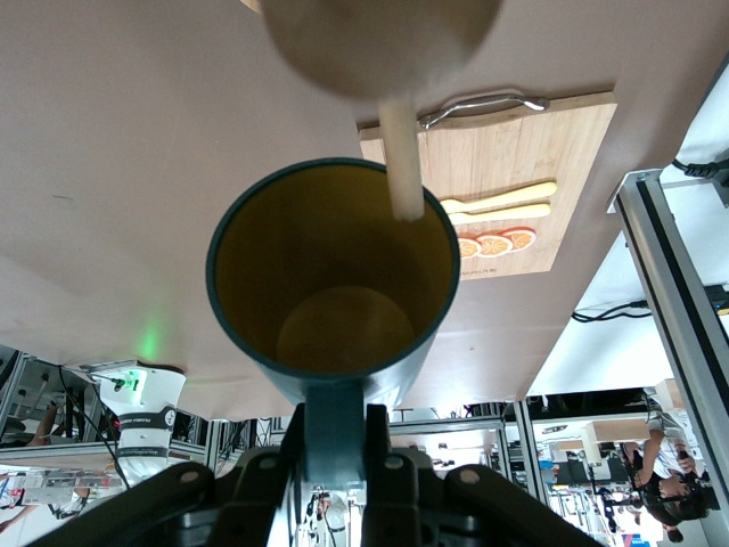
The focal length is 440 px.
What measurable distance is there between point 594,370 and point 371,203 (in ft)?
4.418

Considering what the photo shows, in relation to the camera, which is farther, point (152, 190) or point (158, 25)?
point (152, 190)

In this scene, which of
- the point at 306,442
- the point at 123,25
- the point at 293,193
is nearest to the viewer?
the point at 306,442

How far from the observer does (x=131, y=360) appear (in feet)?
3.381

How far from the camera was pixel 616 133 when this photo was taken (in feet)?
1.484

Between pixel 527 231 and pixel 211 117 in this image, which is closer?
pixel 211 117

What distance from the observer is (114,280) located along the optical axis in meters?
0.687

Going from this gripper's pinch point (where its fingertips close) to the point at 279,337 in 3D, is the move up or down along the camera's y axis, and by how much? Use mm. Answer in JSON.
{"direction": "up", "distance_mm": 35}

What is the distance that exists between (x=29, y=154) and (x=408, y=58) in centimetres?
48.8

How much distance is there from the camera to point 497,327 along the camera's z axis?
939 millimetres

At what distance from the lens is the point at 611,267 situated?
28.30 inches

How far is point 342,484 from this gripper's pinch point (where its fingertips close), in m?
0.045

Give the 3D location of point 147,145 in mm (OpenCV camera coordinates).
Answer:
(-222, -134, 442)

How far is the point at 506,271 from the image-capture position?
26.94 inches

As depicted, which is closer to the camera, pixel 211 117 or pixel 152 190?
pixel 211 117

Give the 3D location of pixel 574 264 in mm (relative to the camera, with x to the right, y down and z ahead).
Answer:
(329, -21, 700)

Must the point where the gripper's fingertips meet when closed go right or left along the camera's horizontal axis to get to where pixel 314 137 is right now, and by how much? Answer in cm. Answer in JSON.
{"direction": "left", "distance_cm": 4.3}

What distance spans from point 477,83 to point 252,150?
23.1 centimetres

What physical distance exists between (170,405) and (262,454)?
1088mm

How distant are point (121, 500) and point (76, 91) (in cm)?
40.6

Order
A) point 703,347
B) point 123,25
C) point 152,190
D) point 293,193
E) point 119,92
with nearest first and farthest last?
point 293,193 < point 123,25 < point 119,92 < point 703,347 < point 152,190

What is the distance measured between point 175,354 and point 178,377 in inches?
4.87

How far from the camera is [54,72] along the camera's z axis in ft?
1.204

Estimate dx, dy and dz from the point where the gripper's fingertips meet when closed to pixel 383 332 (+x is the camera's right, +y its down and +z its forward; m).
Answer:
(0.017, -0.037, 0.044)

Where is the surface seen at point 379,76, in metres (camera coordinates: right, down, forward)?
(0.003, -0.056, 0.121)

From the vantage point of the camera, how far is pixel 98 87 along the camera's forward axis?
0.381 metres

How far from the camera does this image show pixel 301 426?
14.0 centimetres
